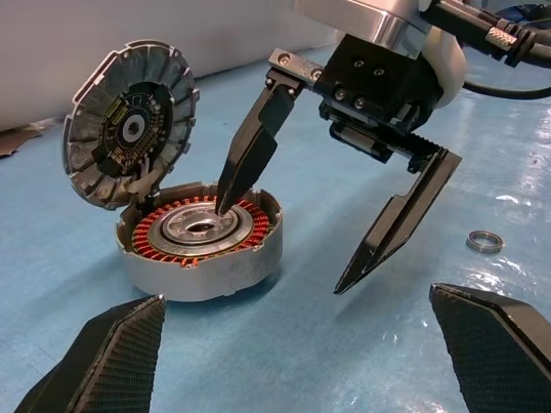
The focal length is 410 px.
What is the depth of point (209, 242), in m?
0.216
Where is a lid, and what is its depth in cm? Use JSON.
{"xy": [128, 127], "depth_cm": 21.5}
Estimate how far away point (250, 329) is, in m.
0.203
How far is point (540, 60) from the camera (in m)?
0.127
